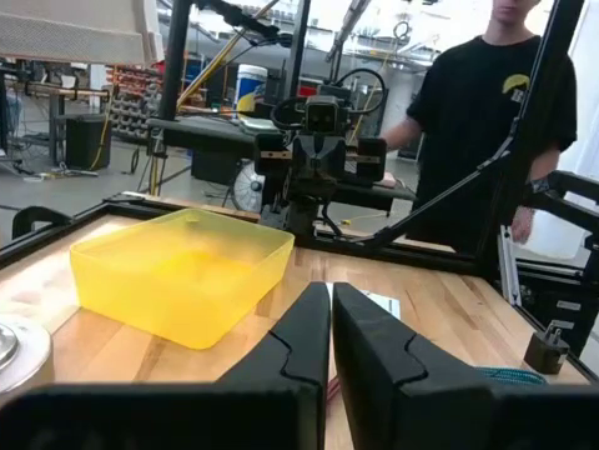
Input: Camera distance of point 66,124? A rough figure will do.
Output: Approximately 122 inches
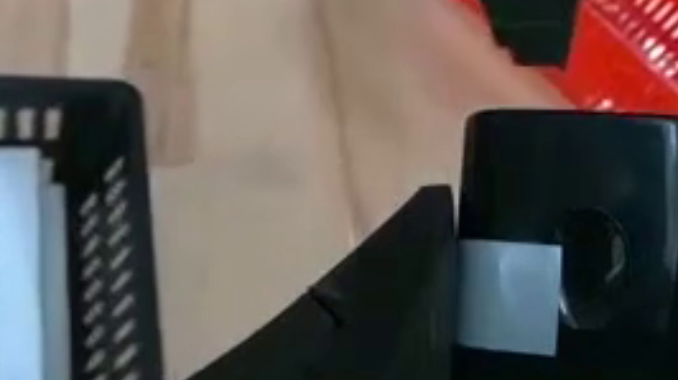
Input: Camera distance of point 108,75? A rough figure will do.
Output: Approximately 13 inches
